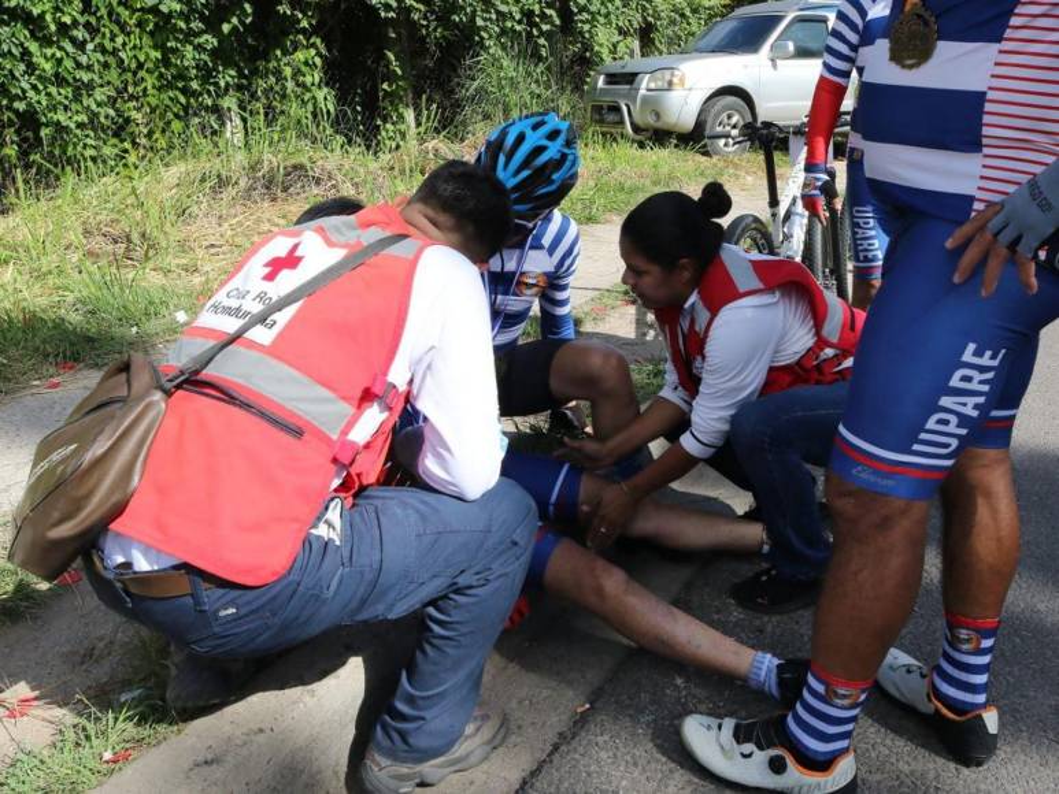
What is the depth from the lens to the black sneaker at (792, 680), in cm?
215.0
